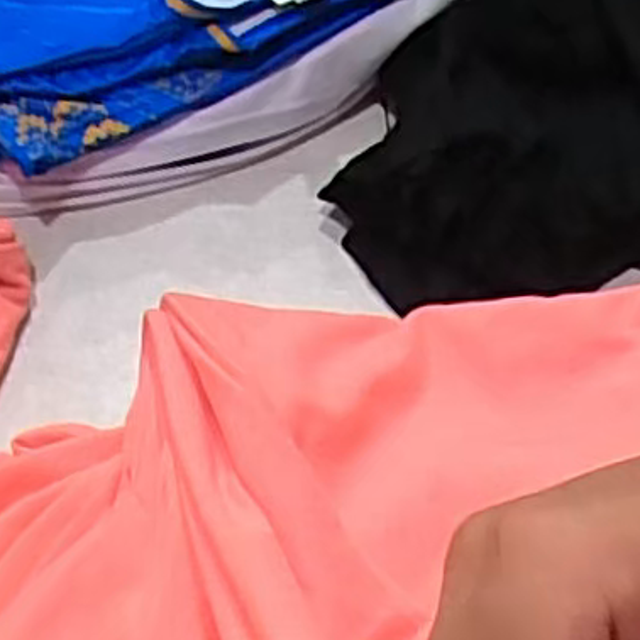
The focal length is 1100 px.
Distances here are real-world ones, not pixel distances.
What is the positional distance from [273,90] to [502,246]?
0.196m

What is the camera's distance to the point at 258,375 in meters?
0.415

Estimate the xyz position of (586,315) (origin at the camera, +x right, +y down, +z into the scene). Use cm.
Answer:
(11.5, -0.2, 47.9)

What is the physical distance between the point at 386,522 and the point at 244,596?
3.12 inches

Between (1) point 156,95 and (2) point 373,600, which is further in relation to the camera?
(1) point 156,95

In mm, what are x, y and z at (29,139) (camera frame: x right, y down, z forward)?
(-194, -121, 723)

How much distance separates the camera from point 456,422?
44.8 centimetres

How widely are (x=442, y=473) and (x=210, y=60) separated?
1.370 feet

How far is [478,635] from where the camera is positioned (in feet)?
0.774

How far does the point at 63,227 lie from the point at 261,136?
0.512 feet

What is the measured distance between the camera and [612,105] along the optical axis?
0.735 m

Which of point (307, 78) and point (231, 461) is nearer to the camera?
point (231, 461)

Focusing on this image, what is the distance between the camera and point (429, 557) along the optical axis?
40.3 cm

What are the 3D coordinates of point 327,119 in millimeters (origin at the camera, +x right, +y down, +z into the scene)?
(5, -149, 810)

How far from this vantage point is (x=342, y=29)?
2.567 feet

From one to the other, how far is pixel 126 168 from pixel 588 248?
0.320 m

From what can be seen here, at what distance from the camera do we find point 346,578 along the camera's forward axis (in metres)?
0.376

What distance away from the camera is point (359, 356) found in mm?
464

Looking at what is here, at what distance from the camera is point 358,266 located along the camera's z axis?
739 millimetres

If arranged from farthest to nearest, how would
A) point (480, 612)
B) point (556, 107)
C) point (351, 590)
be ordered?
point (556, 107) → point (351, 590) → point (480, 612)

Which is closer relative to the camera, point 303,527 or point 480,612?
point 480,612

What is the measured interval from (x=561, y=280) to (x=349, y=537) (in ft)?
1.310

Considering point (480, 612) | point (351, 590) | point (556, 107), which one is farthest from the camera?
point (556, 107)
